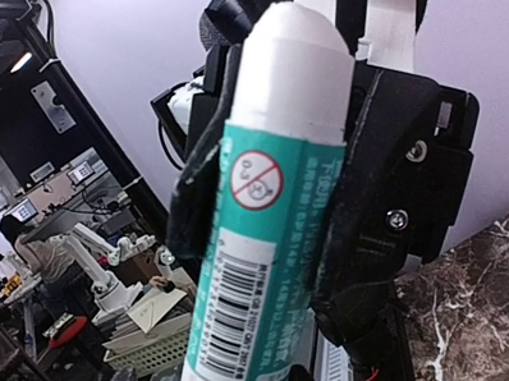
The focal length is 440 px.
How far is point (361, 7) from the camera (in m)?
0.137
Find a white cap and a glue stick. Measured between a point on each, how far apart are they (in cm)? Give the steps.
White cap: at (293, 90), depth ≈ 7.3 cm
Glue stick: at (281, 145), depth ≈ 7.4 cm
Offset in the image plane ≈ 1.0 cm
Depth offset = 7.4 - 7.3 = 0.1 cm
Distance = √(offset in the image plane² + depth offset²) = √(1.0² + 0.1²) = 1.0 cm
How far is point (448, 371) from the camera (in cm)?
41.3
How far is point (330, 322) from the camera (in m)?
0.466
